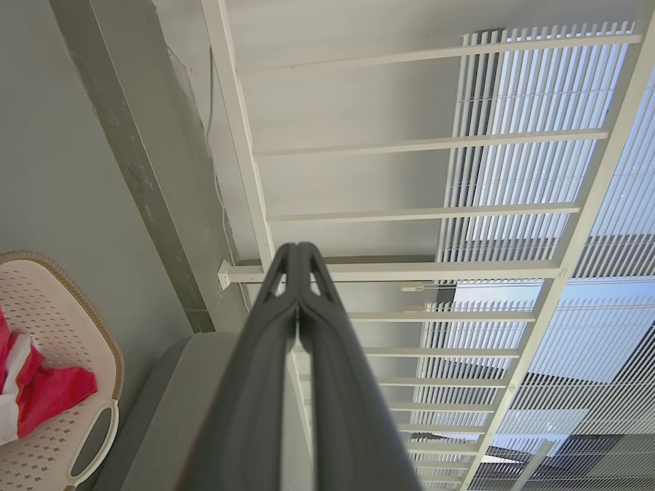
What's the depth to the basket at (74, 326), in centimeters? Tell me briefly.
Around 41.0 centimeters.
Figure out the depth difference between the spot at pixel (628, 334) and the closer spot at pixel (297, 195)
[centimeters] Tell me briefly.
I'd say 21.2 centimeters.
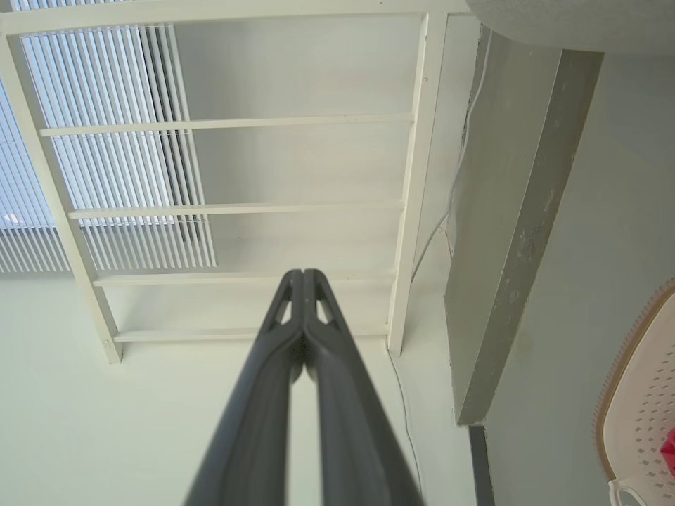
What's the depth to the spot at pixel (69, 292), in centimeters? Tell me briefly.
Around 102.6 centimeters.
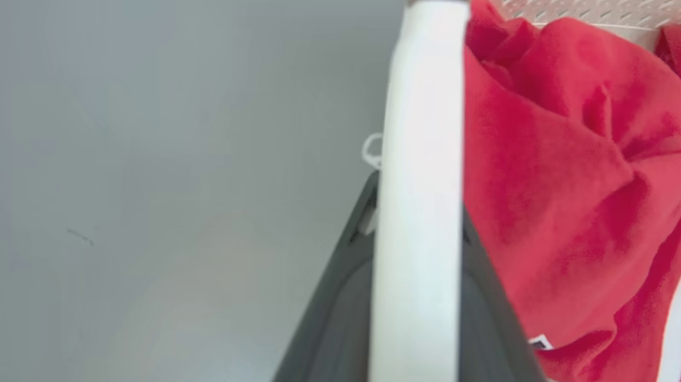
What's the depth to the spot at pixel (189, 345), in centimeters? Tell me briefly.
Around 35.8 centimeters.
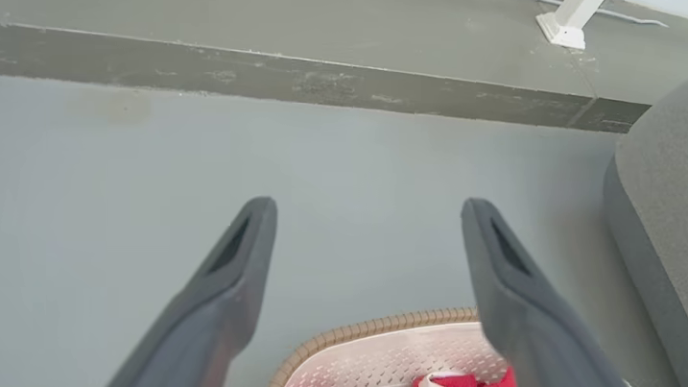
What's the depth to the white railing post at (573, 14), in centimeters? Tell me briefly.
Around 73.8 centimeters.
